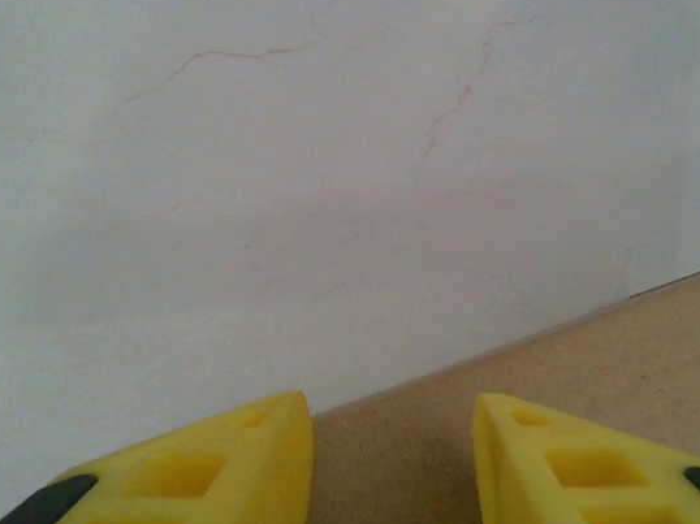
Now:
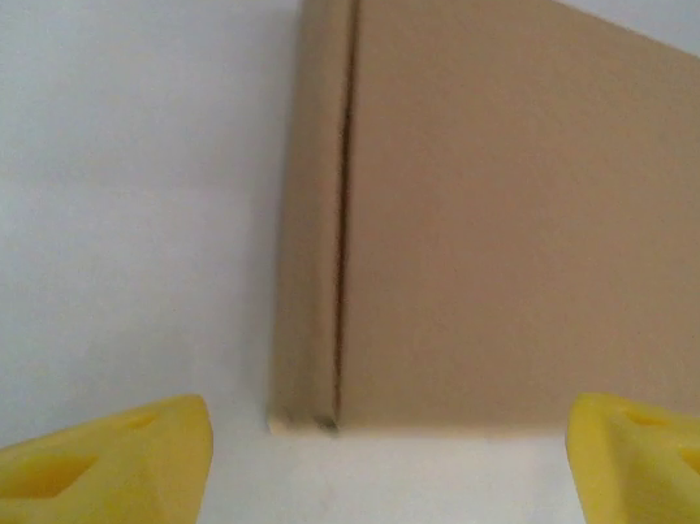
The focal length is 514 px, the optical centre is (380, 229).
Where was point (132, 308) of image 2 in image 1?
hidden
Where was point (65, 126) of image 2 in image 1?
[17, 356]
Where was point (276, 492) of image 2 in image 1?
out of view
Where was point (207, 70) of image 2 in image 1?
[127, 286]
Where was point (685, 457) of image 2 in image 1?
on the gripper
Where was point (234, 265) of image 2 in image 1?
hidden
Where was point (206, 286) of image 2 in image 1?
hidden
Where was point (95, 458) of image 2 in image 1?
on the gripper
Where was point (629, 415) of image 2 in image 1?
on the gripper
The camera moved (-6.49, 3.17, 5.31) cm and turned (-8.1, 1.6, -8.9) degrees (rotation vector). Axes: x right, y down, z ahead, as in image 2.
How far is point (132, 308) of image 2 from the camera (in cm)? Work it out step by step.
Same point in image 1: hidden, so can't triangulate
Estimated depth: about 16.0 cm
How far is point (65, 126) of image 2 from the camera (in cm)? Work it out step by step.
Same point in image 1: (17, 356)
Lens distortion: small
Without the rotation = (17, 356) rotated by (8.1, -1.6, 8.9) degrees = (-8, 225)
Shift in y = 225 - 126 = 99 px
Pixels from centre = 225 - 229 = -4 px
Depth = (focal length * move down - pixels from centre * move ahead) / shift = (514 * 3.17 - (-4) * 5.31) / 99 = (1629.38 - (-21.24)) / 99 = 1650.62 / 99 = 16.7 cm
